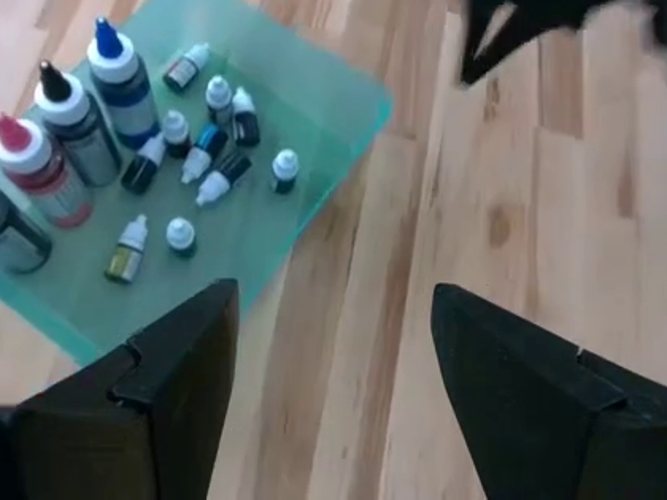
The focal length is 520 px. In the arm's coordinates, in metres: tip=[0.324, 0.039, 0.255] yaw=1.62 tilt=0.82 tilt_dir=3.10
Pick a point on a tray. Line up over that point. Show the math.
Tray: at (334, 96)
Spot straight below the gripper: (279, 421)
Offset right in the picture ≈ 0.036 m
Offset up in the picture ≈ 0.230 m
Picture right, in the arm's axes = (cos(yaw), sin(yaw)) = (cos(1.62), sin(1.62)) = (-0.049, 0.999)
Picture up, in the arm's axes = (-sin(yaw), cos(yaw)) = (-0.999, -0.049)
Move = offset right * picture right + offset up * picture up = 0.036 * (-0.049, 0.999) + 0.230 * (-0.999, -0.049) = (-0.232, 0.025) m
Target = tip + move = (0.324, 0.039) + (-0.232, 0.025) = (0.092, 0.064) m
Length of the move = sqrt((-0.232)^2 + 0.025^2) = 0.233 m
Lined up before moving (within 0.02 m)? 0.233 >= 0.02, so no
